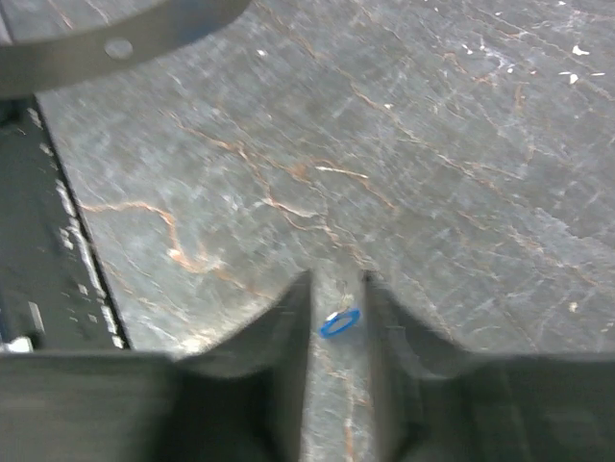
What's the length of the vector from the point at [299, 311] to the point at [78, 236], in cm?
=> 22.0 cm
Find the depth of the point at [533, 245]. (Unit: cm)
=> 23.2 cm
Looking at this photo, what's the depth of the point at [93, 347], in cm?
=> 24.9 cm
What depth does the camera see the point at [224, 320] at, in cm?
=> 24.3 cm
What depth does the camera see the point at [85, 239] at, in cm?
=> 27.6 cm
